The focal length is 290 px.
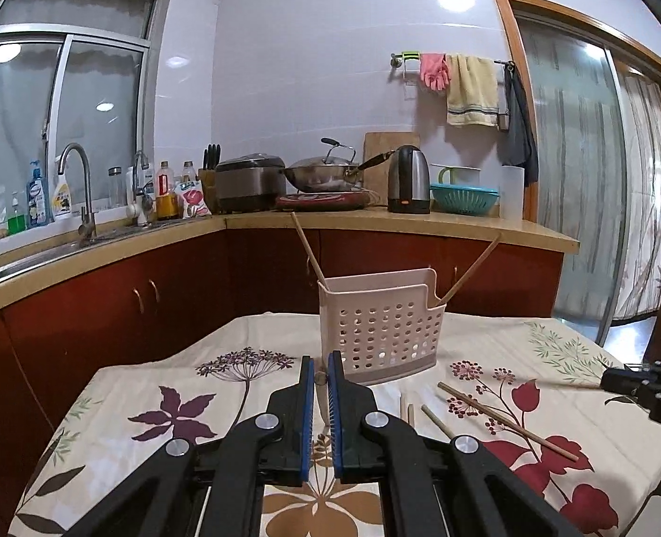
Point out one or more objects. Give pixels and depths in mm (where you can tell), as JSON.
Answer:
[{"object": "floral-clothed table", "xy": [153, 409], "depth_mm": 312}, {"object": "window", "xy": [59, 107]}]

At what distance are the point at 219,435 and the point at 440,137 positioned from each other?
1.339 metres

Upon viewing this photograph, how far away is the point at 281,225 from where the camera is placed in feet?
2.926

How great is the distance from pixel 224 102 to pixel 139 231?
1.129 metres

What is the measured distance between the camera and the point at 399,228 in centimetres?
76.5

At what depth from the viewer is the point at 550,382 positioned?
1.129 feet

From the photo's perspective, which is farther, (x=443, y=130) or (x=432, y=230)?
(x=443, y=130)

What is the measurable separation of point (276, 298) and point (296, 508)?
0.809m

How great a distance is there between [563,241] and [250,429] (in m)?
0.860

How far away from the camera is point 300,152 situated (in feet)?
4.597

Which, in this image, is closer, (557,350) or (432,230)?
(557,350)

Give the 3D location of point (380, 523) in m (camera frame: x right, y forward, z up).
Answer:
(0.049, 0.181, -0.228)

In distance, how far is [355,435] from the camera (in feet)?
0.225

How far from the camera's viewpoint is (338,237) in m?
0.840

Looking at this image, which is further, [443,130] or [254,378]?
[443,130]

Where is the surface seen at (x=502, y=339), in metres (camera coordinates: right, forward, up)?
(0.346, 0.492, -0.135)

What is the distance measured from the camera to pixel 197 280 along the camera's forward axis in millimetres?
861

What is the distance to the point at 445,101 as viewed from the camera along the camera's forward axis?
1.093m
